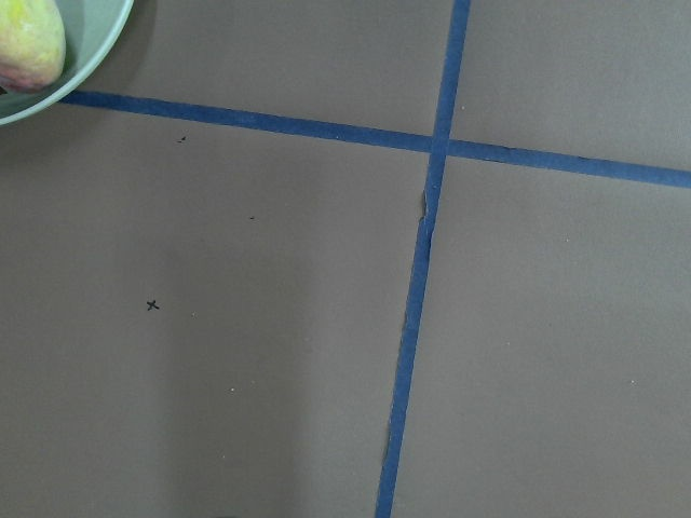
(1) Depth reading at the point at (370, 315)?
Solution: About 0.320 m
(2) Compute the depth of the point at (52, 117) in camera coordinates.
Solution: About 0.314 m
(3) distance camera the point at (89, 412)
Solution: About 0.327 m
(4) In this picture, how far from the camera is the point at (158, 420)?
Solution: About 0.327 m
